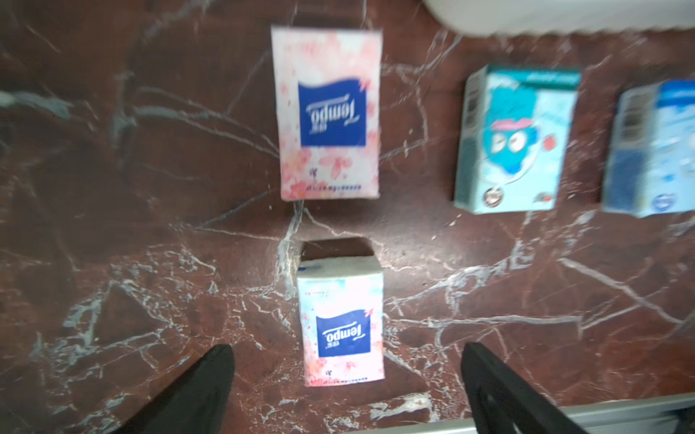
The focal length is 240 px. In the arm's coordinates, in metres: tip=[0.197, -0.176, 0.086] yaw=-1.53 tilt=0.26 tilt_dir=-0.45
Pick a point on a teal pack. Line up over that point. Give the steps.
Teal pack: pixel (517, 103)
Going straight down, the gripper lands at: (336, 287)
Error right in the picture ≈ 0.096 m
Error up in the picture ≈ 0.094 m
Picture right, in the arm's axes = (cos(yaw), sin(yaw)) = (cos(-1.53), sin(-1.53)) = (0.041, -0.999)
Picture up, in the arm's axes = (-sin(yaw), cos(yaw)) = (0.999, 0.041)
Move = error right × picture right + error up × picture up = 0.096 × (0.041, -0.999) + 0.094 × (0.999, 0.041) = (0.098, -0.092) m
Goal = tip + move = (0.197, -0.176) + (0.098, -0.092) = (0.295, -0.268) m
Distance to move = √(0.098² + (-0.092)²) = 0.134 m
Already lined up (within 0.02 m)? 0.134 ≥ 0.02, so no
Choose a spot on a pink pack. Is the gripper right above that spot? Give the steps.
Pink pack: pixel (327, 64)
Going straight down, the gripper lands at: (336, 287)
Error right in the picture ≈ -0.003 m
Error up in the picture ≈ 0.108 m
Picture right, in the arm's axes = (cos(yaw), sin(yaw)) = (cos(-1.53), sin(-1.53)) = (0.041, -0.999)
Picture up, in the arm's axes = (-sin(yaw), cos(yaw)) = (0.999, 0.041)
Move = error right × picture right + error up × picture up = -0.003 × (0.041, -0.999) + 0.108 × (0.999, 0.041) = (0.108, 0.007) m
Goal = tip + move = (0.197, -0.176) + (0.108, 0.007) = (0.305, -0.169) m
Distance to move = √(0.108² + 0.007²) = 0.108 m
Lined up (within 0.02 m)? 0.108 ≥ 0.02, so no
